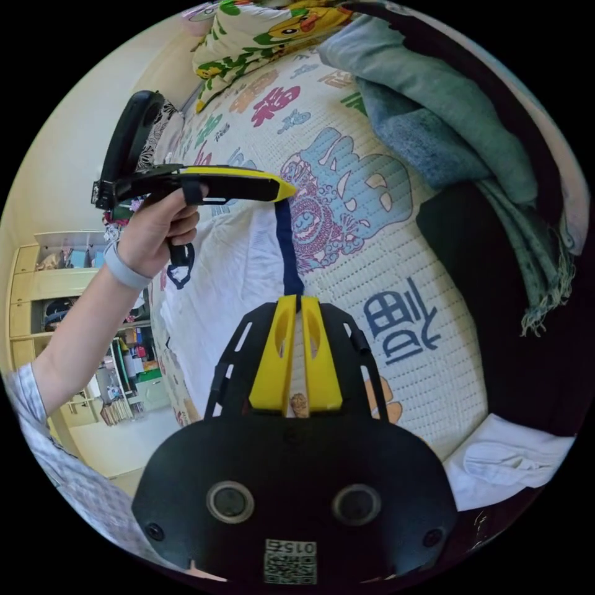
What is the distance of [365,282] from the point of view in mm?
154

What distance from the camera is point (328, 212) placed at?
167 mm

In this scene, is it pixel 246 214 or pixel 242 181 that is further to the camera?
pixel 246 214

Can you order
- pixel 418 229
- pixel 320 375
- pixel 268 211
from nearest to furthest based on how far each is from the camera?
pixel 320 375
pixel 418 229
pixel 268 211

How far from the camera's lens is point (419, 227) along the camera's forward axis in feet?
0.383

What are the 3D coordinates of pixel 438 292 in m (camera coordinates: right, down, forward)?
(0.119, -0.009, 0.121)

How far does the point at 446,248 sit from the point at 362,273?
0.077 meters

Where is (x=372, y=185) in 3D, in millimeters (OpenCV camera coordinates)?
(72, -116, 141)

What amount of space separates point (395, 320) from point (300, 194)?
17.0 cm

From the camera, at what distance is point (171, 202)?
122 millimetres

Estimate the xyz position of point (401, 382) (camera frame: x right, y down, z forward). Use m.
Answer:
(0.098, 0.075, 0.138)

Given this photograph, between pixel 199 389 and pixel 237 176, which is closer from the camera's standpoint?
pixel 237 176

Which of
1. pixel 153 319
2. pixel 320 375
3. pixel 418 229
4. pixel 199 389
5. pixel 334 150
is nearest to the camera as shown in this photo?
pixel 320 375

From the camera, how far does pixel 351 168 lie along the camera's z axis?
0.148 m

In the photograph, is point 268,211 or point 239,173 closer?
point 239,173

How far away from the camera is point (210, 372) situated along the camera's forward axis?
34.8 cm

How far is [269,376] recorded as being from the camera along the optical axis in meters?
0.069

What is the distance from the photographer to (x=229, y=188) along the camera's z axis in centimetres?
14.8

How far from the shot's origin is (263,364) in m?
0.073

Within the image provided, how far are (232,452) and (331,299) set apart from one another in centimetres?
15.2

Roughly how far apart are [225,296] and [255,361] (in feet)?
0.756

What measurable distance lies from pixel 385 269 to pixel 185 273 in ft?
1.395
